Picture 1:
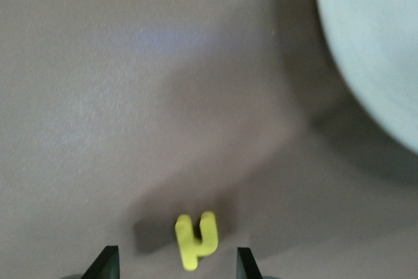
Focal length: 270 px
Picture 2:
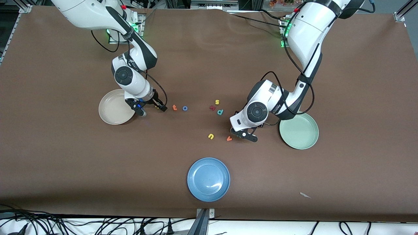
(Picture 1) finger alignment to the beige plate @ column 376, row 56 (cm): right 9.4; up 11.3
